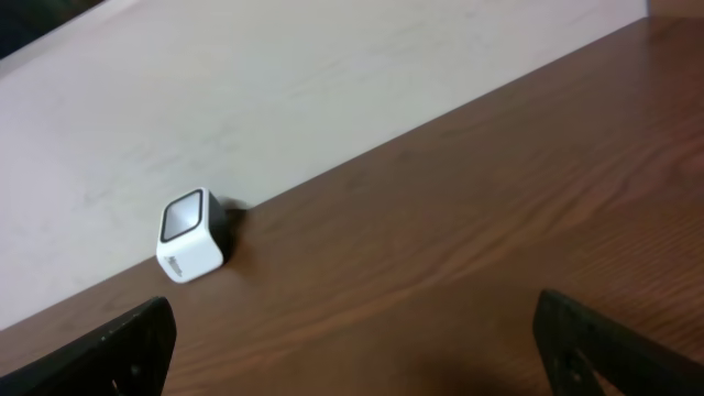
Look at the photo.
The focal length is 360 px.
Depth estimate for the scanner @ column 193, row 233, please. (in m) Round it. roughly 0.49 metres
The spot at pixel column 311, row 283 or the spot at pixel column 316, row 29: which one is nearer the camera? the spot at pixel column 311, row 283
Which is farther out, the spot at pixel column 480, row 249 or the spot at pixel column 275, row 272? the spot at pixel column 275, row 272
Please report the distance between the lens and the spot at pixel column 47, row 79. (in m) Round it. roughly 0.50 metres
Camera distance of the spot at pixel column 353, row 28, in m? Round it. roughly 0.51 metres
Let me know the depth of the spot at pixel column 190, row 54. (in m) Round it. roughly 0.51 metres
